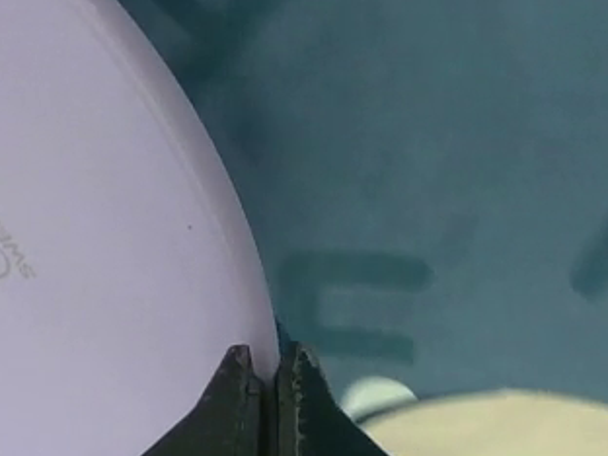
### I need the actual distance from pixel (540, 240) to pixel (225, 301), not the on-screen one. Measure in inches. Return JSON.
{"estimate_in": 4.0}

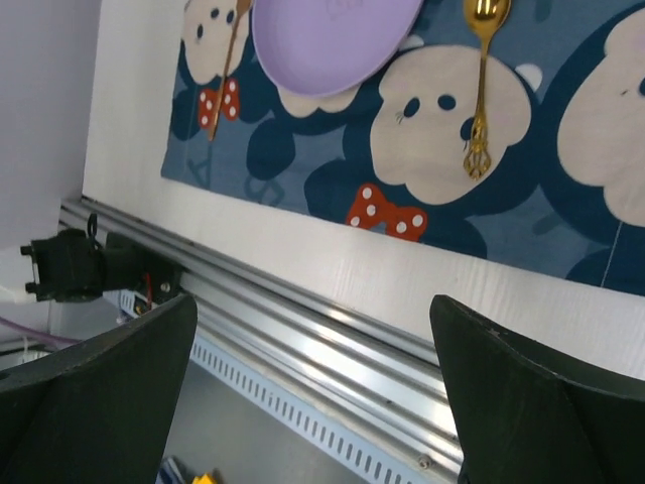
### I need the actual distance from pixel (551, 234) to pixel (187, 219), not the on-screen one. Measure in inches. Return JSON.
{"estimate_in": 17.2}

